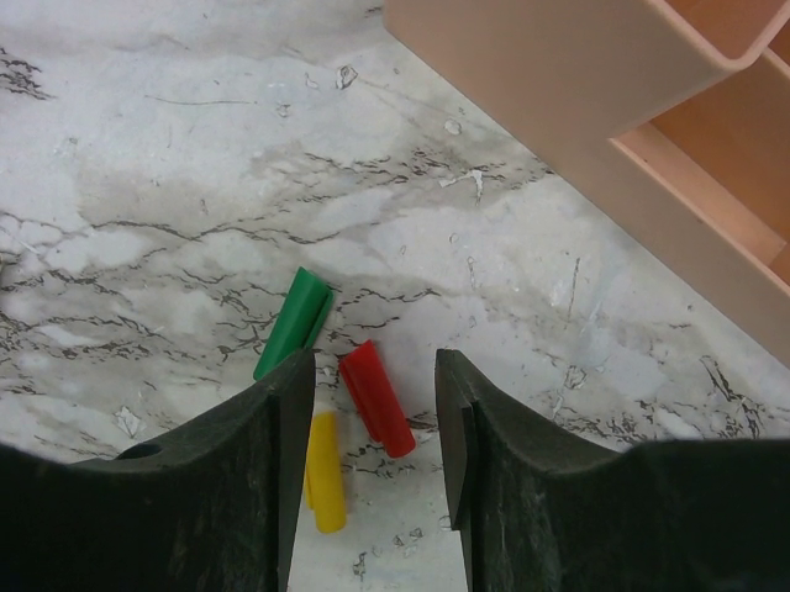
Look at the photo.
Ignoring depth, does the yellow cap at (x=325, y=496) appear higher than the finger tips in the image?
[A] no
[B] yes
[A]

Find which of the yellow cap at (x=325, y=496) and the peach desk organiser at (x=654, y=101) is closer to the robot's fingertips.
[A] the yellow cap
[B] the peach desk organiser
[A]

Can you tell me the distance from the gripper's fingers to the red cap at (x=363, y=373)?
1.9 centimeters.

